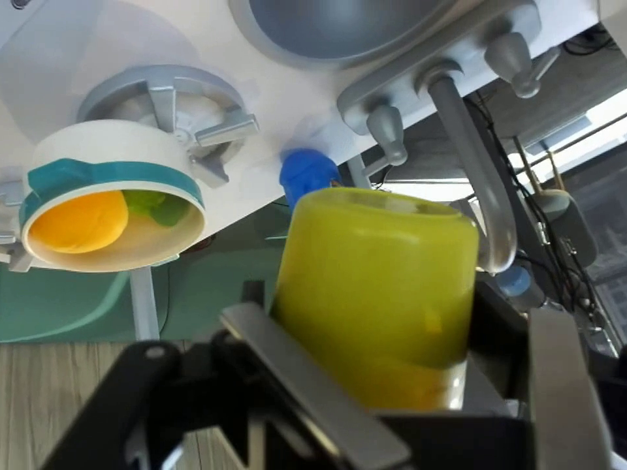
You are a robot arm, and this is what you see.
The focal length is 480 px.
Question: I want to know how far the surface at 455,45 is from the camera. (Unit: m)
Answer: Looks like 0.352 m.

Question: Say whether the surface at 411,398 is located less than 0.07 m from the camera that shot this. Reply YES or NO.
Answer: NO

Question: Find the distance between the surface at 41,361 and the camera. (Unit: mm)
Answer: The surface at 41,361 sits about 2011 mm away.

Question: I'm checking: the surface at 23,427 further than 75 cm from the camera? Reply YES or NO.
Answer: YES

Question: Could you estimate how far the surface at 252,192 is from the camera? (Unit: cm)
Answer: The surface at 252,192 sits about 49.2 cm away.

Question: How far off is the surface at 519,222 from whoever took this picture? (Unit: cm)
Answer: Somewhere near 165.0 cm.

